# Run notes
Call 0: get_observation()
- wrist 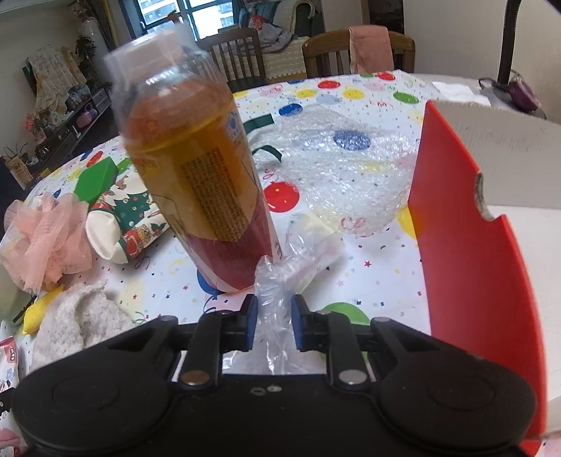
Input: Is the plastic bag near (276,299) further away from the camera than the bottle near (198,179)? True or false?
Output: True
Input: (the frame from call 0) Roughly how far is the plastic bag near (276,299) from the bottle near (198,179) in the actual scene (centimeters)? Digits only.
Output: 7.9
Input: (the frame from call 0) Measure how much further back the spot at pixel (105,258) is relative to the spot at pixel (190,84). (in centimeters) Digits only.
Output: 10.5
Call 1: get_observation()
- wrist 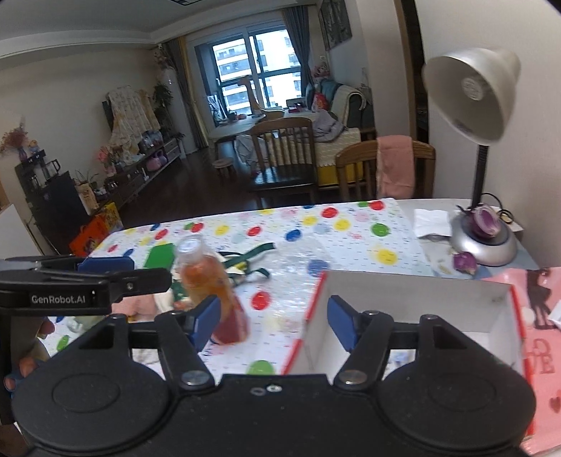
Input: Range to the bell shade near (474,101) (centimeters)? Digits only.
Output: 25.9
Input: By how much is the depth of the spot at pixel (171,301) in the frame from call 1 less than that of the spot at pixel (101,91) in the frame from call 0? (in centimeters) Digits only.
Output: 253.5
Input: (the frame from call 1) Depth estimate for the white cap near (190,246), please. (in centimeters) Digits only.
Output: 32.0
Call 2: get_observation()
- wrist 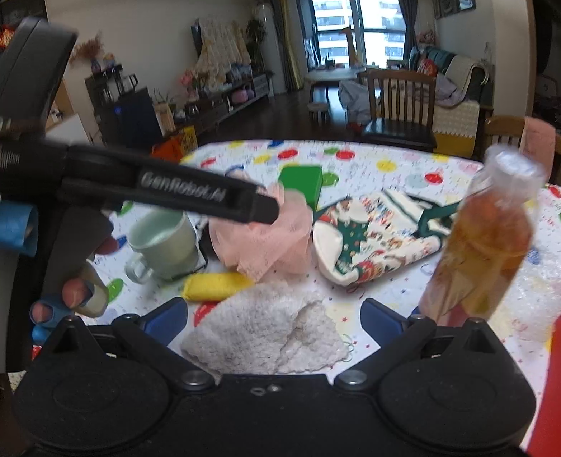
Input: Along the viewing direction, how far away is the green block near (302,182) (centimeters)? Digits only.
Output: 40.8
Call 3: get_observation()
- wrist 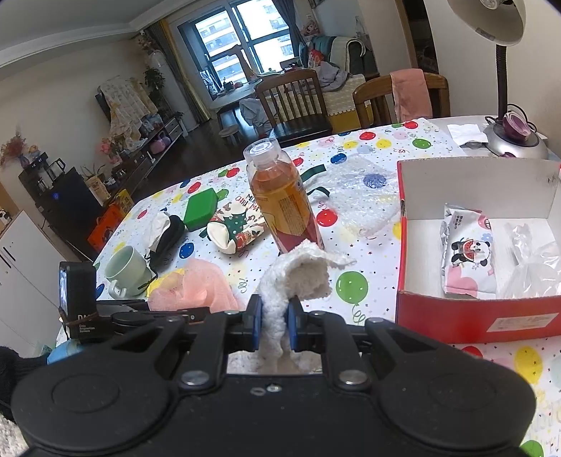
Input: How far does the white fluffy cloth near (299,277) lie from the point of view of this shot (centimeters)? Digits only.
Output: 14.5
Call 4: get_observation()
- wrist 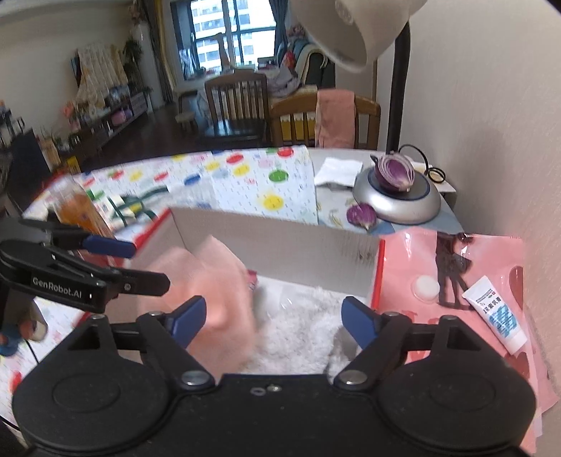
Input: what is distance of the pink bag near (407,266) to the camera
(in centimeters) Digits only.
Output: 33.7
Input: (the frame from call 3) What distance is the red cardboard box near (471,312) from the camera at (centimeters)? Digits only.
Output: 16.9
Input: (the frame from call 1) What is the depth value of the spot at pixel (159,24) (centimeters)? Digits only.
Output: 300.3
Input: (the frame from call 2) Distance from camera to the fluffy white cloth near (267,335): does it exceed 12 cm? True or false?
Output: True
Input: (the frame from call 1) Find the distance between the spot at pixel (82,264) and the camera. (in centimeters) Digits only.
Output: 19.3
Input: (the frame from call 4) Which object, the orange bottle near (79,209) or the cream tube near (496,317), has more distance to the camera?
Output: orange bottle
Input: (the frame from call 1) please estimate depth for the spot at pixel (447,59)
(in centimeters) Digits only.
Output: 23.9
